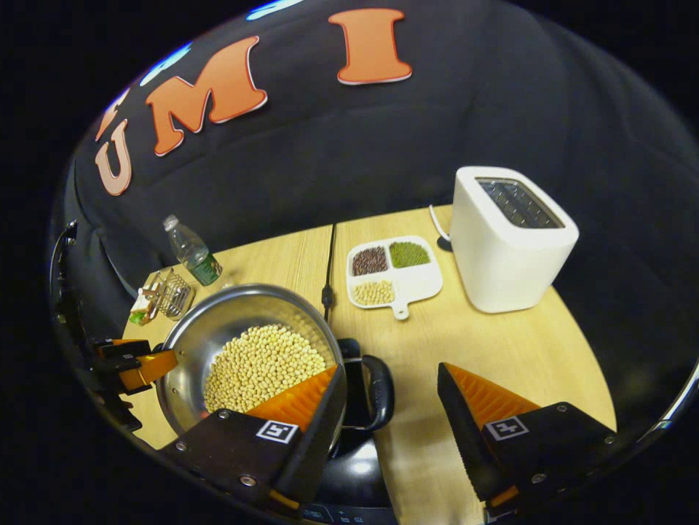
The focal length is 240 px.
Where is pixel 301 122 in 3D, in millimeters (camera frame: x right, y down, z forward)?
(-131, -396, 495)

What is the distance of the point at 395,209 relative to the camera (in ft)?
2.335

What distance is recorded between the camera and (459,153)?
0.562 metres

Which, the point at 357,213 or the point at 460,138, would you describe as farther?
the point at 357,213

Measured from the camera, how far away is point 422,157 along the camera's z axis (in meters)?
0.583

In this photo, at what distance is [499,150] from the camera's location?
0.534 meters

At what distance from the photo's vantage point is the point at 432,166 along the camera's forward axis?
0.600 metres

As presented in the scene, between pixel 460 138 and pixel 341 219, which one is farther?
pixel 341 219

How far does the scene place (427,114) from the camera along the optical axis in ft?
1.584

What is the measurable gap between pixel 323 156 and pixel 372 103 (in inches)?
7.97

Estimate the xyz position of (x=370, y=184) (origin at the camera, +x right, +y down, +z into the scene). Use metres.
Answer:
(0.056, -0.252, 0.650)

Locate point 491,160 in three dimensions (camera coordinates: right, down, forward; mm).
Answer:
(402, -356, 561)

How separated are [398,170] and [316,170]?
0.224m

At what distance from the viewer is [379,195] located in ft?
2.219

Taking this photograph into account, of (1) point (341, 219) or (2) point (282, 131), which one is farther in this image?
(1) point (341, 219)

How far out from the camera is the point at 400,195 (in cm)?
67.3

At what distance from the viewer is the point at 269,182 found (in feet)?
2.064

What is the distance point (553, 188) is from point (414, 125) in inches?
22.49

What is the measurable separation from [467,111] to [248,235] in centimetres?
78.4

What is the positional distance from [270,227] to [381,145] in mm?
437

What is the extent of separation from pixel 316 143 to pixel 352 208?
9.90 inches
